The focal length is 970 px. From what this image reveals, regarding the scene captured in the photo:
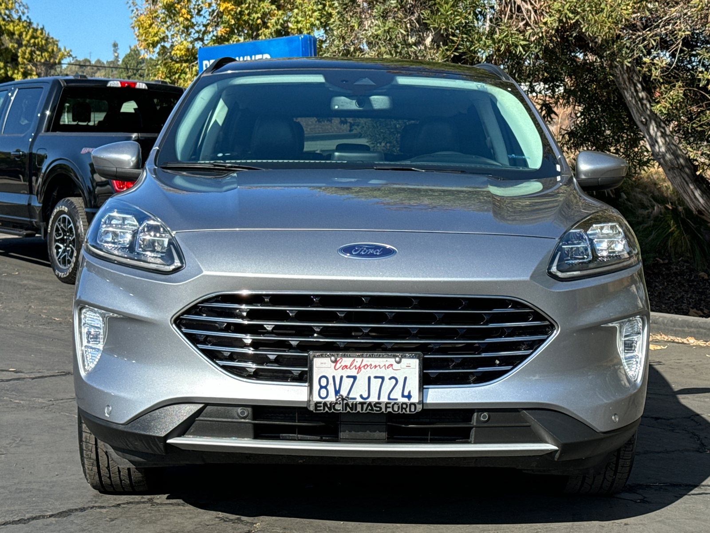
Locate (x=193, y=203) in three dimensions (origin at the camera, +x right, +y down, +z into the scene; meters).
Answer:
(-0.58, -0.23, 3.52)

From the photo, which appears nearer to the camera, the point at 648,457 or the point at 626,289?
the point at 626,289

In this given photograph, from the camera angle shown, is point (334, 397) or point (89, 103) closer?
point (334, 397)

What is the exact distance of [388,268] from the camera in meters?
3.12

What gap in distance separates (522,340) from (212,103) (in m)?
2.28

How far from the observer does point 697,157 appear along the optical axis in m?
9.39

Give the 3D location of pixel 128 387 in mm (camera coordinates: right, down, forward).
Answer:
(-739, 397, 3184)

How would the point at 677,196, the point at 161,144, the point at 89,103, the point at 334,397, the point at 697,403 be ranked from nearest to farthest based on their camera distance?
the point at 334,397, the point at 161,144, the point at 697,403, the point at 89,103, the point at 677,196

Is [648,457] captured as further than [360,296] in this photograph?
Yes

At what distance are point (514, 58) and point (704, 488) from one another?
6719 mm

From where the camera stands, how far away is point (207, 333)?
3.14m

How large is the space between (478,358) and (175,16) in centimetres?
2196

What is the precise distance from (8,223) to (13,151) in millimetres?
824

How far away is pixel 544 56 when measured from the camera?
9984 mm

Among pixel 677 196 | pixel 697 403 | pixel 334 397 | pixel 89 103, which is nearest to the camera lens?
pixel 334 397

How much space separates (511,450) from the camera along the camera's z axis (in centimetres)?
313

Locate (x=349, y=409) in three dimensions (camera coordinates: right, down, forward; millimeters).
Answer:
(-16, 450, 3076)

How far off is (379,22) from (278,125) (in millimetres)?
5758

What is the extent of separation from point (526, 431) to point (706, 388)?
11.2 feet

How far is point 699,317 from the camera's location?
27.8ft

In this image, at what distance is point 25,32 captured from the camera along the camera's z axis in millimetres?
47781

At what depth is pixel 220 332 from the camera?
10.3 feet

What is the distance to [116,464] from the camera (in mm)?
3621
